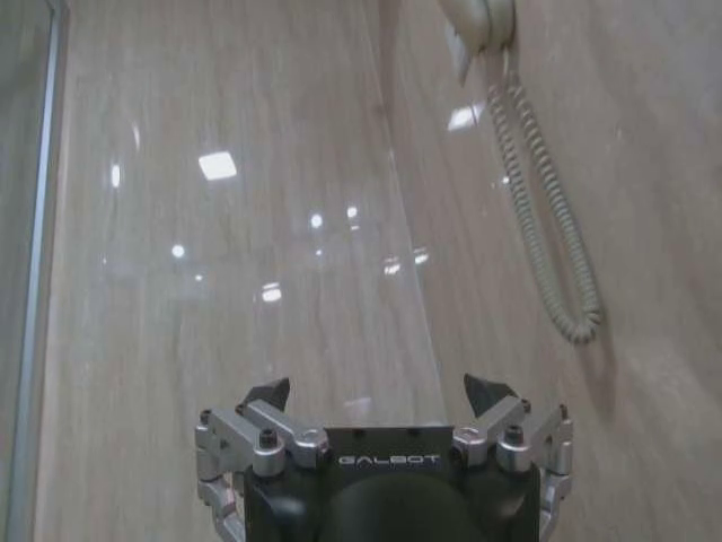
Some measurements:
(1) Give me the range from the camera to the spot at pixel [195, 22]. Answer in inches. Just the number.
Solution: 49.9
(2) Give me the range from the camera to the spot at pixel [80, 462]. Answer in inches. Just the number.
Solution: 35.3
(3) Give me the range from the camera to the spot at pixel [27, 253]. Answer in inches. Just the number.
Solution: 38.6
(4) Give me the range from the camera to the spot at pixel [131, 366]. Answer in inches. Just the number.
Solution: 38.1
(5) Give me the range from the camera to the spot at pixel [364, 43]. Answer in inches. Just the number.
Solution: 50.9
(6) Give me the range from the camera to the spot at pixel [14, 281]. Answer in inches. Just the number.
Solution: 37.6
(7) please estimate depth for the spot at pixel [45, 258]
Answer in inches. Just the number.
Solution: 39.5
